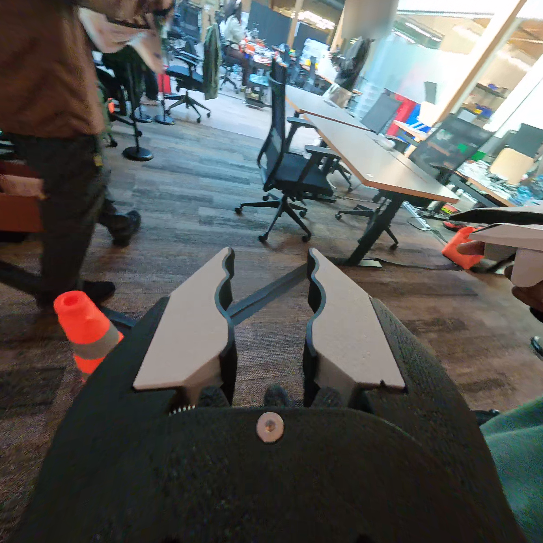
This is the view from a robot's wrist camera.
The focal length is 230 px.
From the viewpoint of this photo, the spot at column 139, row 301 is 119.2 centimetres away.
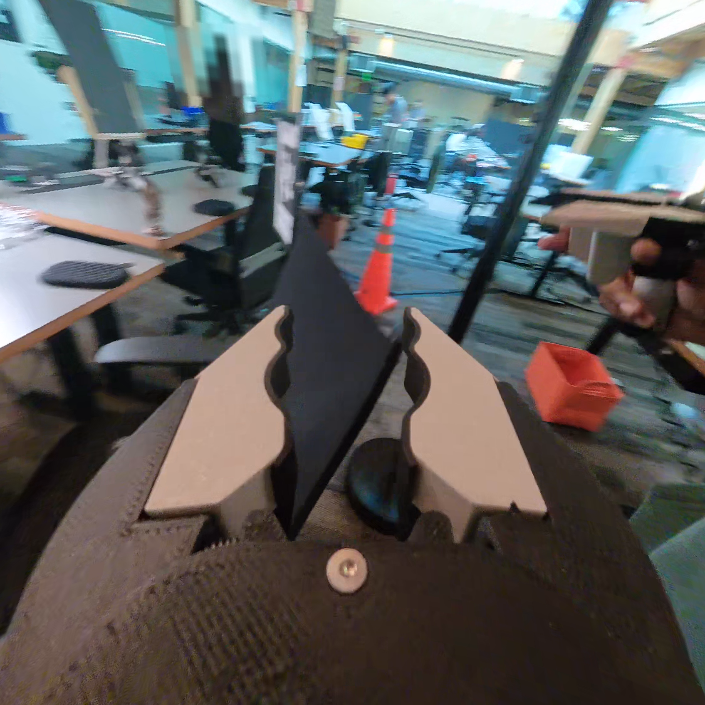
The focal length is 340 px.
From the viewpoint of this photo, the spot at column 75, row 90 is 123.1 centimetres away.
